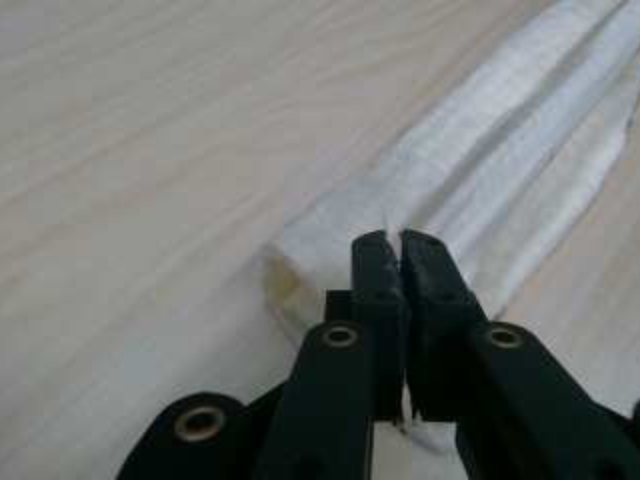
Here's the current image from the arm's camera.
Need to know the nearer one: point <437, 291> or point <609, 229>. Point <437, 291>, by the look of it.
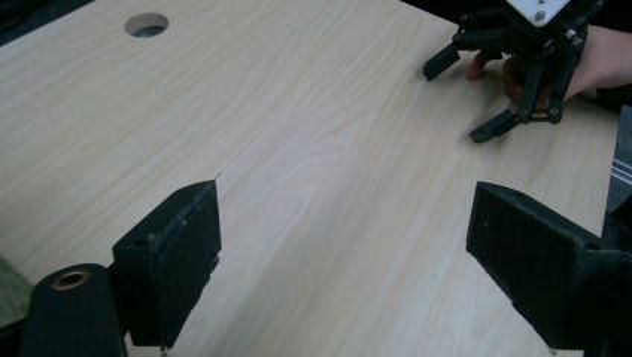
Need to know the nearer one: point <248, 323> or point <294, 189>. Point <248, 323>, by the look of it.
